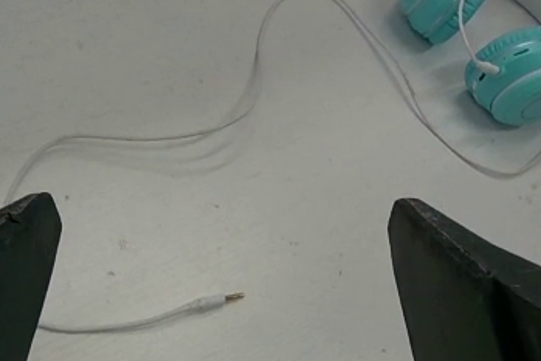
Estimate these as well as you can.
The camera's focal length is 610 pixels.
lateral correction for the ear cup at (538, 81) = 227 millimeters to the right
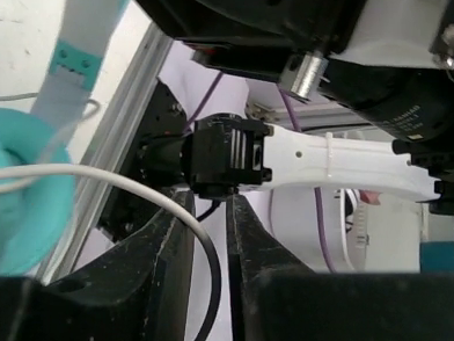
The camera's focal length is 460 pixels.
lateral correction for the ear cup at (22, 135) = 100 millimeters to the left
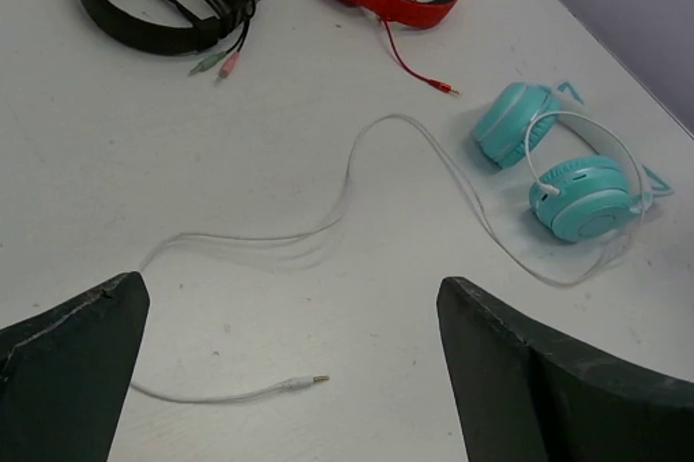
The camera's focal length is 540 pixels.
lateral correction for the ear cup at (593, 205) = 249 millimeters to the right
